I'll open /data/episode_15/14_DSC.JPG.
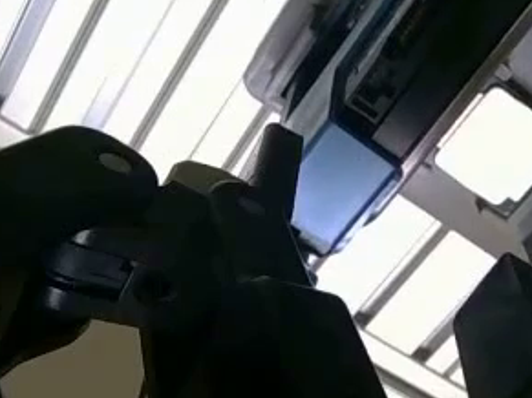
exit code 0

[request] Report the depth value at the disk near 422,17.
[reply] 15.0 cm.
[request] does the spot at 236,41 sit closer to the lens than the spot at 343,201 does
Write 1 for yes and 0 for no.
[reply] 0
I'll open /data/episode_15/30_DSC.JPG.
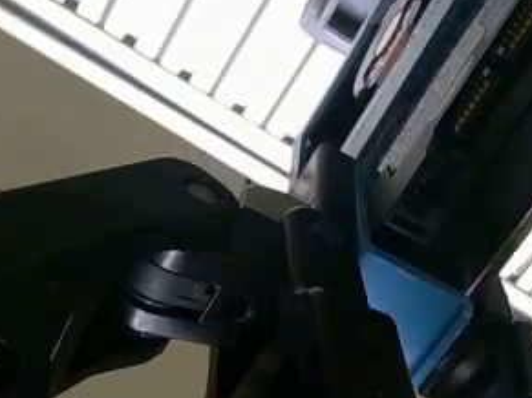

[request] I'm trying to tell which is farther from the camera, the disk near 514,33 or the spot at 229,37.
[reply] The spot at 229,37.
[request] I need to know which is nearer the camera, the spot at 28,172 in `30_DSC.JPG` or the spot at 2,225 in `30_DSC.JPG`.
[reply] The spot at 2,225 in `30_DSC.JPG`.
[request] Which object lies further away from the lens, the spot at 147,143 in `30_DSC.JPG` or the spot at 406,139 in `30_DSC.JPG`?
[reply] The spot at 147,143 in `30_DSC.JPG`.
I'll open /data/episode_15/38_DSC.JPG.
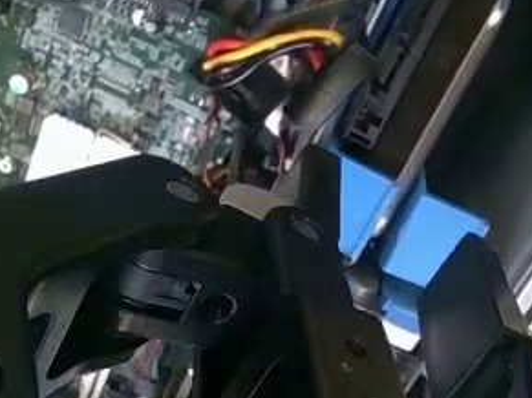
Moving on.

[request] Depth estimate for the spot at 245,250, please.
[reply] 11.0 cm.
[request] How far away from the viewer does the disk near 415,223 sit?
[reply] 19.8 cm.
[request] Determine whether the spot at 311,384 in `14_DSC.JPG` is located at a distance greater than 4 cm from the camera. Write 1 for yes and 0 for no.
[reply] 1
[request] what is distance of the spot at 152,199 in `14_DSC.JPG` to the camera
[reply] 10.8 cm.
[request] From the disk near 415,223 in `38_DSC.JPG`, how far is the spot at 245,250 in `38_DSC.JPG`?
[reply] 9.9 cm.
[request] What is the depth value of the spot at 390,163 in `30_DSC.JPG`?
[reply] 14.3 cm.
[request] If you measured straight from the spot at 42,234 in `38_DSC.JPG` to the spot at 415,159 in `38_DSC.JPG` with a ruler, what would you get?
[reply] 12.9 cm.
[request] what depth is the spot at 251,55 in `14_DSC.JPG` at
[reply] 31.4 cm.
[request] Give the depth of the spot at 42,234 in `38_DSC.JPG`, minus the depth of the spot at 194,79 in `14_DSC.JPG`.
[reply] -23.3 cm.
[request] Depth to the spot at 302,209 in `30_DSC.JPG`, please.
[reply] 12.0 cm.
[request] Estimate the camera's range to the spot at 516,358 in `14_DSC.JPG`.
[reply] 12.4 cm.
